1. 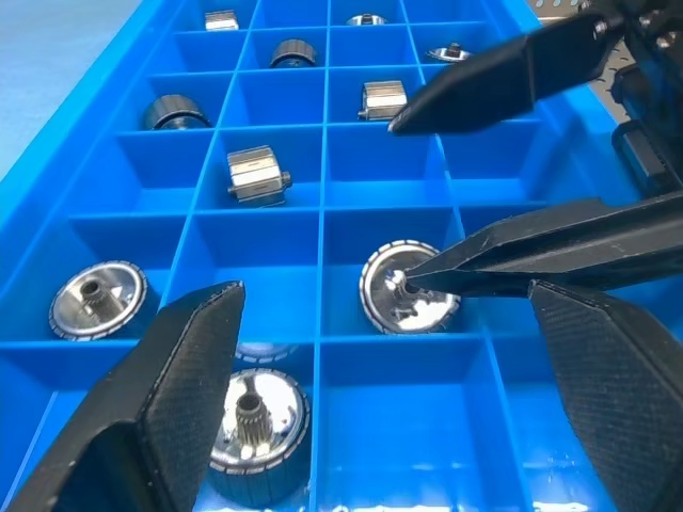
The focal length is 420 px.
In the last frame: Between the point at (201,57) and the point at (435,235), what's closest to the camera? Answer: The point at (435,235).
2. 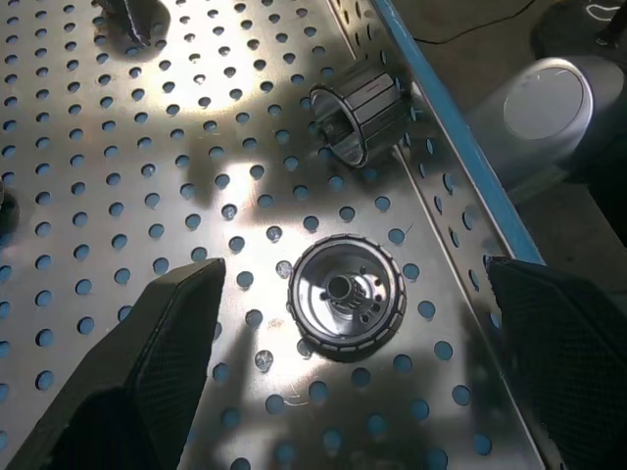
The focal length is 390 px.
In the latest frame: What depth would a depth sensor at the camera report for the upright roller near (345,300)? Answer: 13.6 centimetres.
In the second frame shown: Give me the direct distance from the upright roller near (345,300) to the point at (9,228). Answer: 14.2 centimetres.
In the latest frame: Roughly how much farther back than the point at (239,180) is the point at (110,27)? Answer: 4.1 centimetres.
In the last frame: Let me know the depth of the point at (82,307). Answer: 14.5 centimetres.
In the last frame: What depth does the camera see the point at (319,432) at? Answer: 12.5 centimetres.
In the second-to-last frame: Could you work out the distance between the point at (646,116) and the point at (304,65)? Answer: 18.4 centimetres.
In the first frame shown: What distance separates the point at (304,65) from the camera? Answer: 24.9 centimetres.
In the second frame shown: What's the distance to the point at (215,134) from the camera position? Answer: 17.3 centimetres.
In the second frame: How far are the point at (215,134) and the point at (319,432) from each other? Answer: 12.9 centimetres.
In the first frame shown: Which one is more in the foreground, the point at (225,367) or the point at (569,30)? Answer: The point at (225,367).
